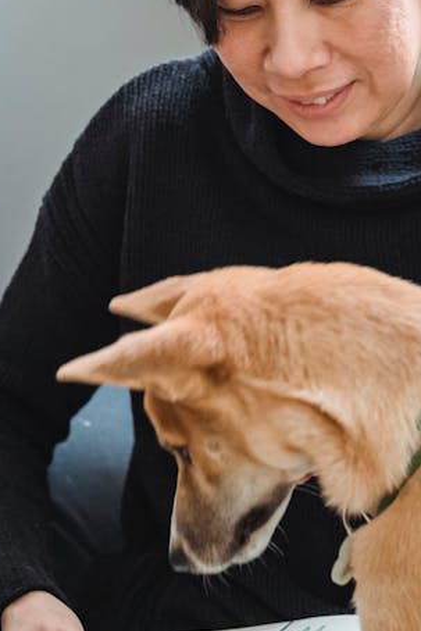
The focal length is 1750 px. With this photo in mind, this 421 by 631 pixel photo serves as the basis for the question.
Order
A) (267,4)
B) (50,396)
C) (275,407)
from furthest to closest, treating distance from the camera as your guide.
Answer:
(50,396) → (267,4) → (275,407)

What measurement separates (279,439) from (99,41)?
5.95 feet

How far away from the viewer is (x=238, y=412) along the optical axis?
1.15 m

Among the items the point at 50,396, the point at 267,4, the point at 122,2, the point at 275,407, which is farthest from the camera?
the point at 122,2

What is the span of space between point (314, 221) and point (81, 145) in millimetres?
273

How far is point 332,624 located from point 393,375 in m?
0.28

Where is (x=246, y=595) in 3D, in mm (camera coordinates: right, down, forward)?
(32, 243, 1553)

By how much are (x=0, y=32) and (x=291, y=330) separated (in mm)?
1738

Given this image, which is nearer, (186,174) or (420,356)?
(420,356)

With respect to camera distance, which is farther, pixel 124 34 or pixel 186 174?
pixel 124 34

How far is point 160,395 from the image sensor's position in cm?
114

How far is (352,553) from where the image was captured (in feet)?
3.98

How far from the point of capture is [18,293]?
170cm

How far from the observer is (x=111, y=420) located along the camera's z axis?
1967 millimetres

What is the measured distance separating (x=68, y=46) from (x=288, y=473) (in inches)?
69.6

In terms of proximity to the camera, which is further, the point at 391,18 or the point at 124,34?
the point at 124,34

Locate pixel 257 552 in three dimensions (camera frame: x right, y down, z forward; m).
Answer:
(0.03, 0.17, 1.25)

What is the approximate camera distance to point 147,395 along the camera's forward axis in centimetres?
117

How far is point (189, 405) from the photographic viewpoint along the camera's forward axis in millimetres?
1153

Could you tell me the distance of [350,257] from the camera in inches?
59.9

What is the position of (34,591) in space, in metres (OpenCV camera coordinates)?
(-0.15, 0.24, 1.55)

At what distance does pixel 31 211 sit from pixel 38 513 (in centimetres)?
136

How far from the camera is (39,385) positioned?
1.70 meters
